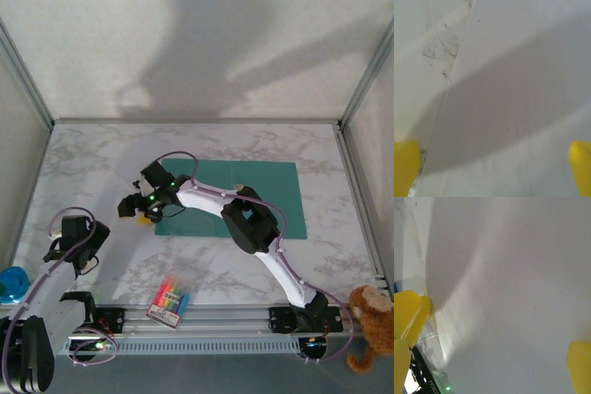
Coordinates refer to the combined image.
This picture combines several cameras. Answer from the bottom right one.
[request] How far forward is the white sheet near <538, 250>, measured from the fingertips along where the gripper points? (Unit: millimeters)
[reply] 25 mm
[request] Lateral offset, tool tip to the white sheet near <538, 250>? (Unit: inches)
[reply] 1.0 in right
